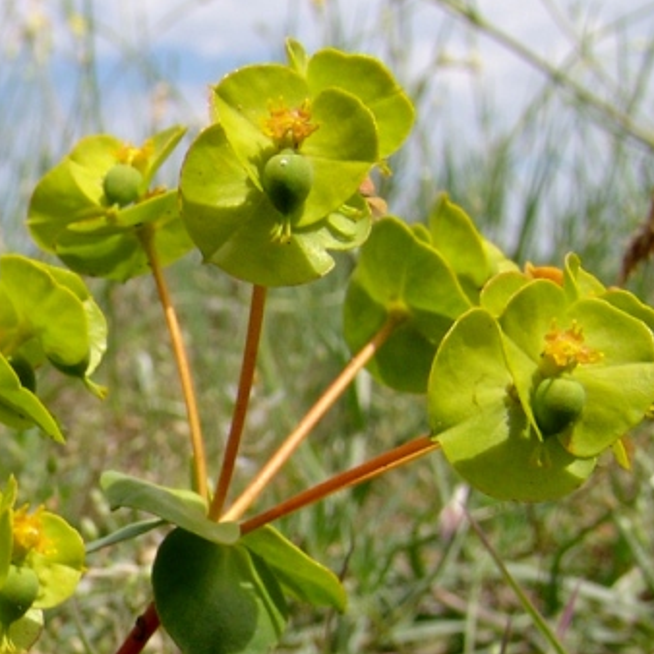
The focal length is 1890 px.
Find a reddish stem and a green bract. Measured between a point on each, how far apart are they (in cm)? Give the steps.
Reddish stem: at (240, 399), depth ≈ 18.2 cm
Green bract: at (291, 165), depth ≈ 17.2 cm
Difference across the image ≈ 2.1 cm
Depth difference = 18.2 − 17.2 = 1.0 cm
Distance = √(difference across the image² + depth difference²) = √(2.1² + 1.0²) = 2.3 cm
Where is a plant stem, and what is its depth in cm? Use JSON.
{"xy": [180, 364], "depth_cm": 19.2}
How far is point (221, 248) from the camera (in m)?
0.17
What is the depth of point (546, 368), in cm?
17.8
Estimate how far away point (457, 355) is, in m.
0.17
